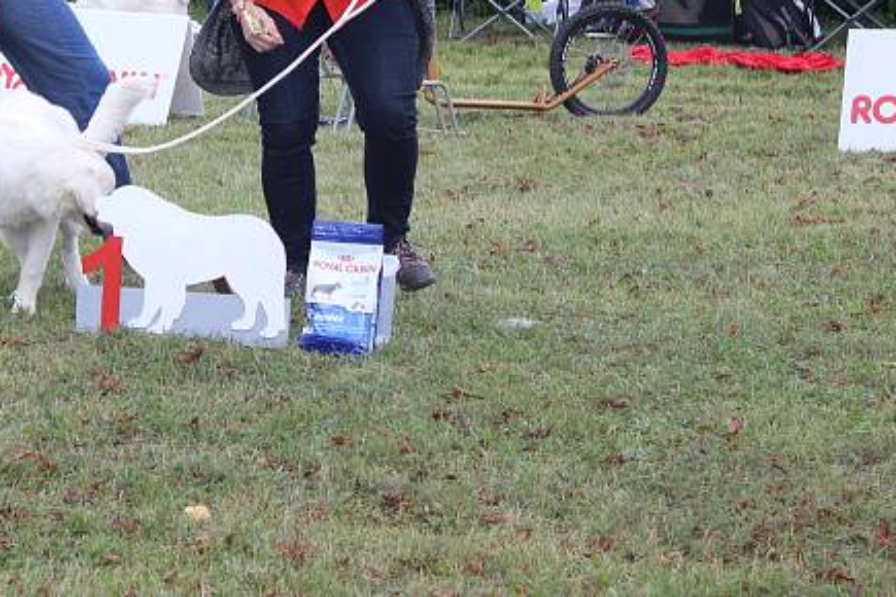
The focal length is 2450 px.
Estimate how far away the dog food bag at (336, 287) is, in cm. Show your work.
Opposite edges: (347, 221), (337, 355)
Real span ≈ 35.3 cm
Span in the image = sqrt((347 - 337)^2 + (355 - 221)^2) = 134 px
Depth = focal length * real span / span in the image = 2450 * 35.3 / 134 = 645.4 cm
